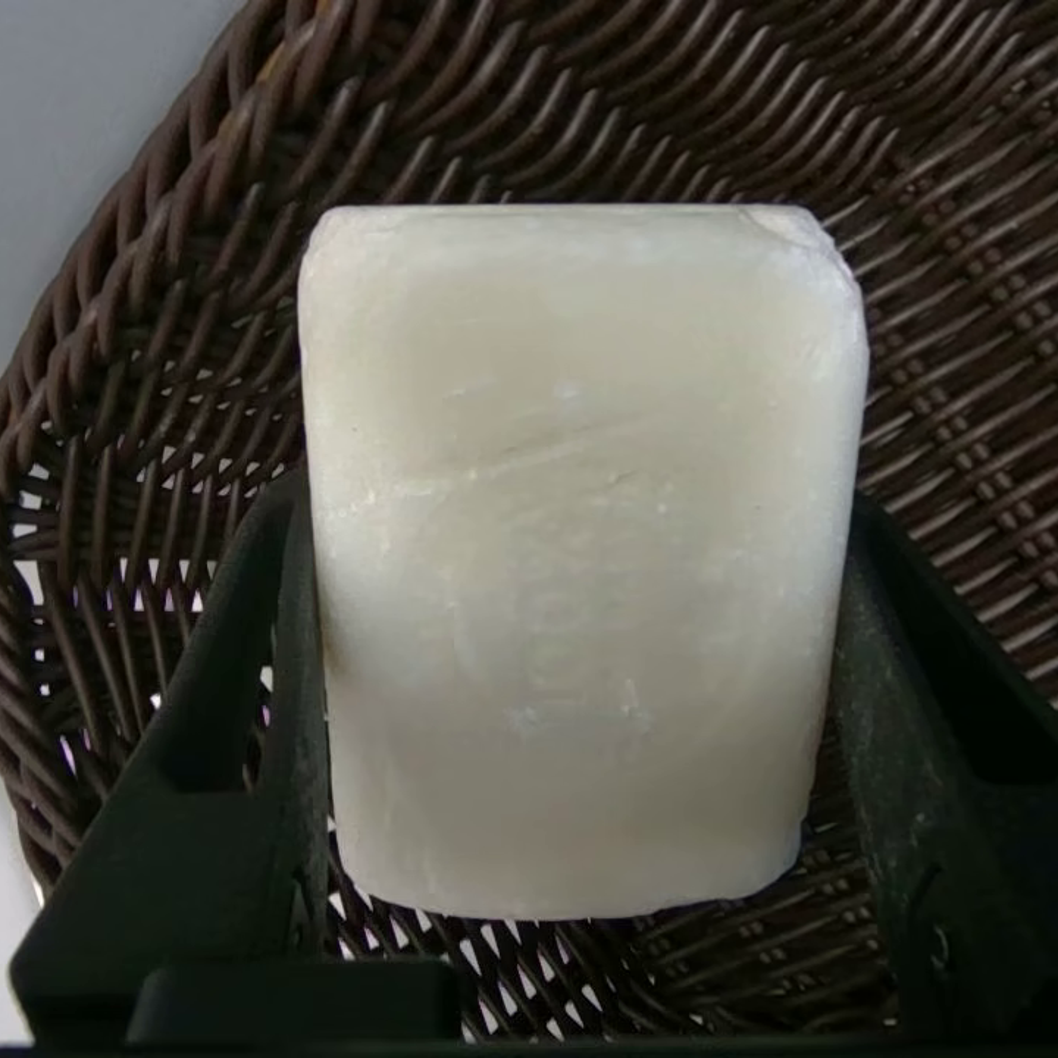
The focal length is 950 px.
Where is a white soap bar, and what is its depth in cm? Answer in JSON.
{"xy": [589, 362], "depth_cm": 10.0}
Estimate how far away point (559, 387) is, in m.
0.101
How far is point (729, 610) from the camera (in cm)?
10.7
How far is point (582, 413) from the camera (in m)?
0.101
